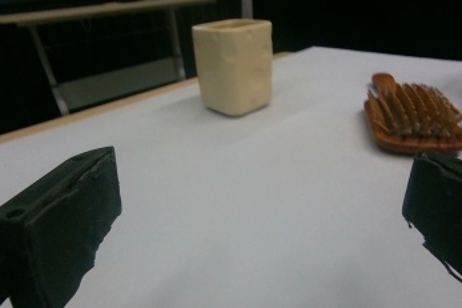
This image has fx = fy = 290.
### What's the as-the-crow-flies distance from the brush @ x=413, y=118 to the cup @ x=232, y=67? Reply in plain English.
Measured in 3D, the distance from the brush @ x=413, y=118 to the cup @ x=232, y=67 is 20.3 centimetres.

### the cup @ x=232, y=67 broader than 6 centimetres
yes

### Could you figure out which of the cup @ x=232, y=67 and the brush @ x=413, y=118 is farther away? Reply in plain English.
From the camera's viewpoint, the farther of the cup @ x=232, y=67 and the brush @ x=413, y=118 is the cup.

